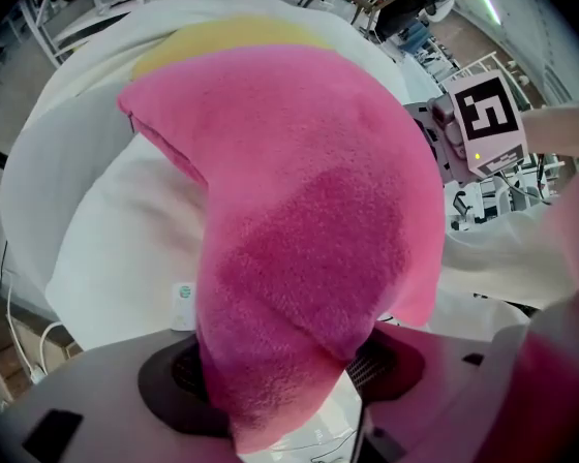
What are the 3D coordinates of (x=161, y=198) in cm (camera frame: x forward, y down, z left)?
(13.2, -3.5, 13.0)

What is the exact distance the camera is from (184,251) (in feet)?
0.44

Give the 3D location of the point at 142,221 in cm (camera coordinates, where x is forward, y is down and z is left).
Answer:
(11.9, -1.2, 14.5)

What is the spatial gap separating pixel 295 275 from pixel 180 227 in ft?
0.47

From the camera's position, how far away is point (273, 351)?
0.139ft

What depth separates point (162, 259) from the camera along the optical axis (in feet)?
0.41

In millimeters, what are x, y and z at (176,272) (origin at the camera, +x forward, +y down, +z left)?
(127, 38, 109)

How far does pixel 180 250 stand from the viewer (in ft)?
0.44

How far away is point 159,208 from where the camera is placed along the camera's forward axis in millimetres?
130

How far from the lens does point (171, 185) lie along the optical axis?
0.455 ft

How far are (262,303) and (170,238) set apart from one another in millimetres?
138

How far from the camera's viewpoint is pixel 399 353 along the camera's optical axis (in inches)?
1.55

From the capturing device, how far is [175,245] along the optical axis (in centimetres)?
13.1

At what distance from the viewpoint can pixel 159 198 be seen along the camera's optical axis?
131mm
